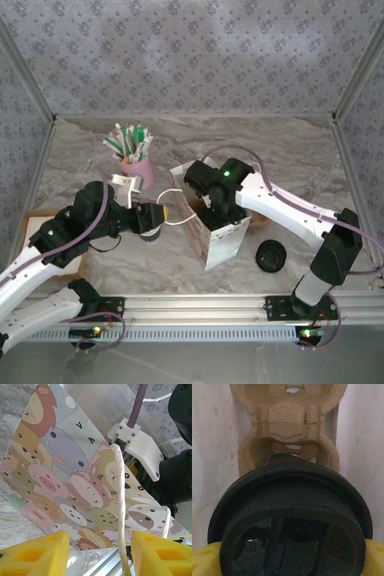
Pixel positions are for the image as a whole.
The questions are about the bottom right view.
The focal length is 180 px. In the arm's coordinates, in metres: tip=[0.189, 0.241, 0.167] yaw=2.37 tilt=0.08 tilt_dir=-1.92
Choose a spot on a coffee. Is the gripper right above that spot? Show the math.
Coffee: pixel (293, 543)
Spot straight below the gripper: (293, 551)
Gap right in the image ~ 0.000 m
Gap up in the image ~ 0.014 m
Image right, in the arm's axes = (cos(yaw), sin(yaw)) = (cos(2.37), sin(2.37)) = (-0.717, 0.697)
Image up, in the arm's axes = (-sin(yaw), cos(yaw)) = (-0.697, -0.717)
Move = gap right * image right + gap up * image up = 0.000 * (-0.717, 0.697) + 0.014 * (-0.697, -0.717) = (-0.010, -0.010) m
New position = tip + move = (0.189, 0.241) + (-0.010, -0.010) = (0.179, 0.231) m
Length of the move = sqrt((-0.010)**2 + (-0.010)**2) = 0.014 m
Lined up (within 0.02 m)? 0.014 < 0.02, so yes
